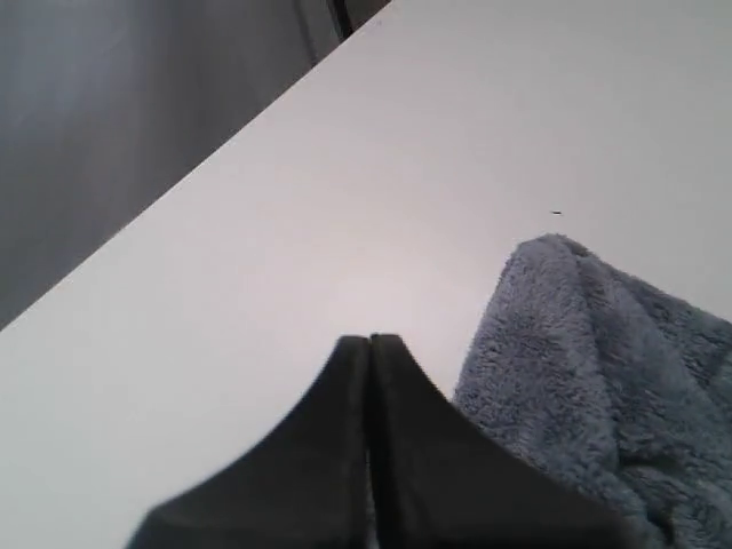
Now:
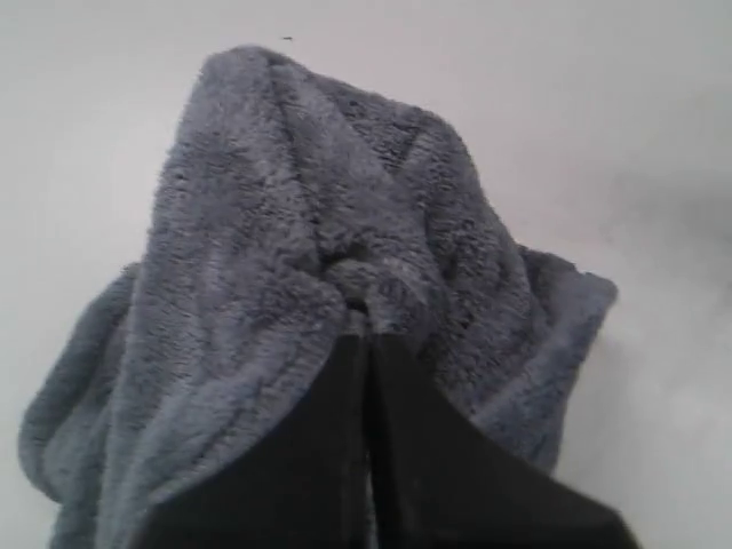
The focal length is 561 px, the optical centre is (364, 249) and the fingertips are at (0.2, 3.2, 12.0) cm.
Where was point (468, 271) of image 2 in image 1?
out of view
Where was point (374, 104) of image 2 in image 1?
[681, 311]
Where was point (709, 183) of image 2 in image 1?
out of view
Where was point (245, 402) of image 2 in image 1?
out of view
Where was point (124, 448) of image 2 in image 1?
out of view
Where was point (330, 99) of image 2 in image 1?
[635, 298]
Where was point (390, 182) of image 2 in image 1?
[705, 399]
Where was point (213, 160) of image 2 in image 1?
[528, 342]
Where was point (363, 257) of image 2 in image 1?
[668, 470]
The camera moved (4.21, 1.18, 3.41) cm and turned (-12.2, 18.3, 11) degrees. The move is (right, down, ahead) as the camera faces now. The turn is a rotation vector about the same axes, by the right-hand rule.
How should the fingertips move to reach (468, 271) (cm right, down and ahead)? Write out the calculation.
In image 1: out of view, so can't triangulate
Depth: about 19.3 cm
Right of the camera = (x - centre x) * depth / focal length = (468 - 364) * 19.3 / 561 = 3.6 cm
Down from the camera = (y - centre y) * depth / focal length = (271 - 249) * 19.3 / 561 = 0.8 cm
From the fingertips = (right, down, depth) - fingertips = (3.6, 0.8, 19.3) - (0.2, 3.2, 12.0) = (3.4, -2.4, 7.3) cm
Would closing now pinch that exact spot? no
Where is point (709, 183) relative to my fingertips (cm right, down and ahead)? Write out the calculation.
In image 1: out of view, so can't triangulate
Depth: about 30.1 cm
Right of the camera: about 18.3 cm
Down from the camera: about -3.5 cm
From the fingertips = (right, down, depth) - fingertips = (18.3, -3.5, 30.1) - (0.2, 3.2, 12.0) = (18.1, -6.7, 18.1) cm
Would closing now pinch that exact spot? no
